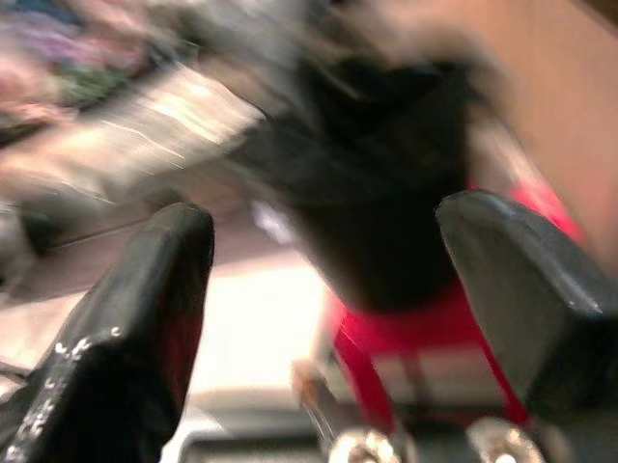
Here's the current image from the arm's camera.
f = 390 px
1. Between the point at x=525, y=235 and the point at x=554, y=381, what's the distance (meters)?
roughly 0.025 m
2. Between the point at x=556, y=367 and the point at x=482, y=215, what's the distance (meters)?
roughly 0.030 m
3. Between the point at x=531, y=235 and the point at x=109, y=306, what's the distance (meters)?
roughly 0.071 m
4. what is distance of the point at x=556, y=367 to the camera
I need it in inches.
roughly 2.6 in
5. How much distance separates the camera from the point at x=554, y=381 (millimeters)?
roughly 67 mm
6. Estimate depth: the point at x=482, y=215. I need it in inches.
roughly 3.1 in
